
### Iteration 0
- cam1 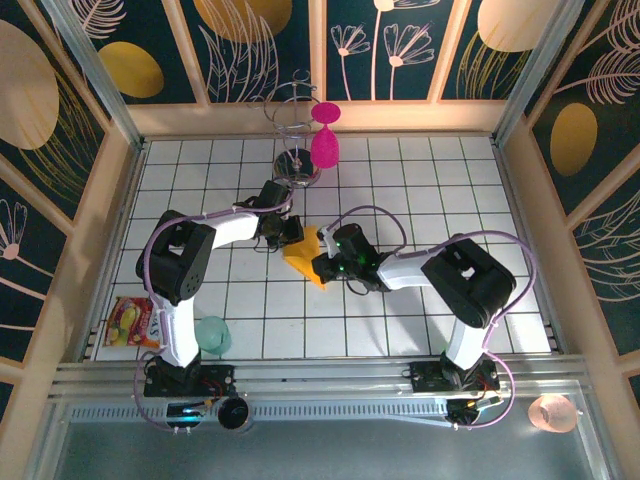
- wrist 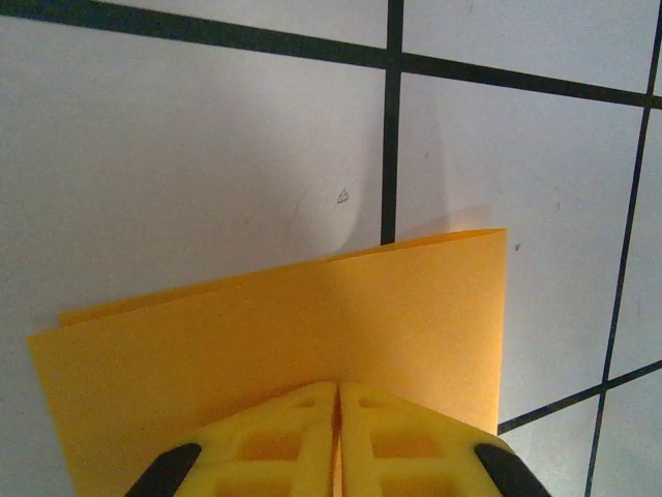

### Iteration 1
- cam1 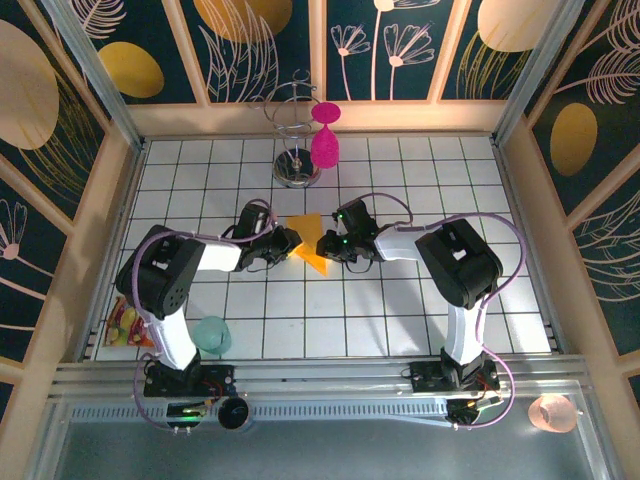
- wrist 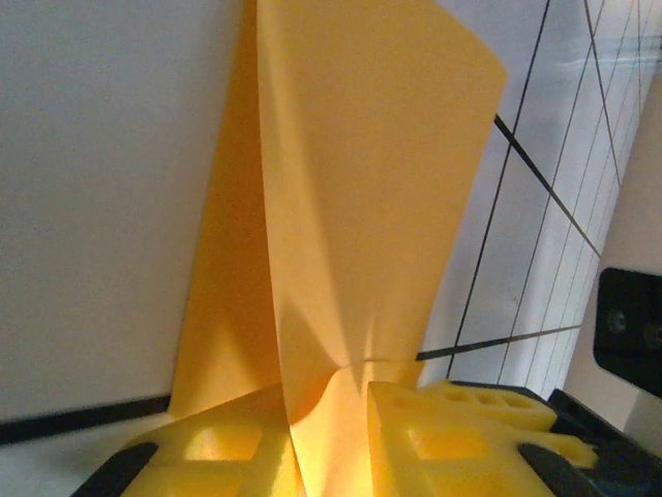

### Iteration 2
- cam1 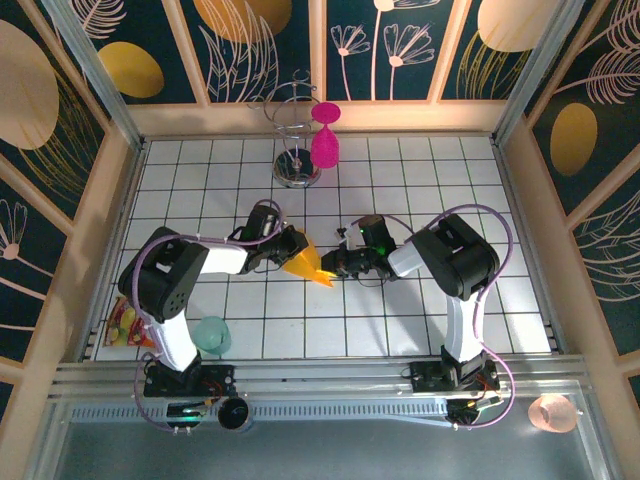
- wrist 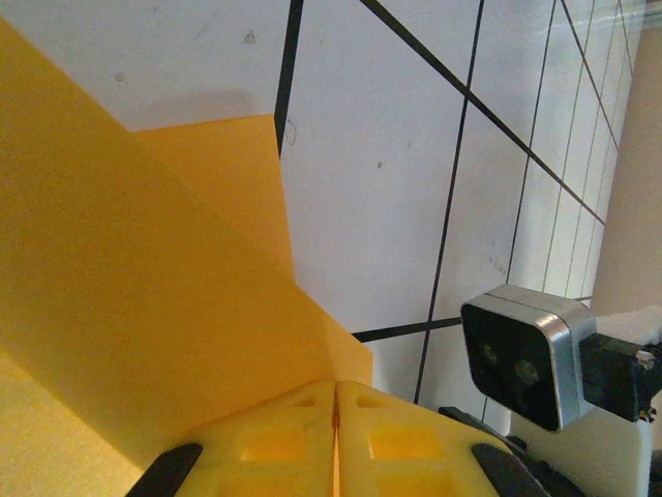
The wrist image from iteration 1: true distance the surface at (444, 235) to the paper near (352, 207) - 2.3 in.
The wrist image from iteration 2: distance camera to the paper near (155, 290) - 2.4 in.
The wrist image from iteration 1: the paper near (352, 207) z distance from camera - 4.1 in.
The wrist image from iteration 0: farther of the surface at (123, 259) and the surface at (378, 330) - The surface at (378, 330).
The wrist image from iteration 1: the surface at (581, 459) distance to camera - 4.7 in.
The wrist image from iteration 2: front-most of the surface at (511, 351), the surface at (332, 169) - The surface at (332, 169).
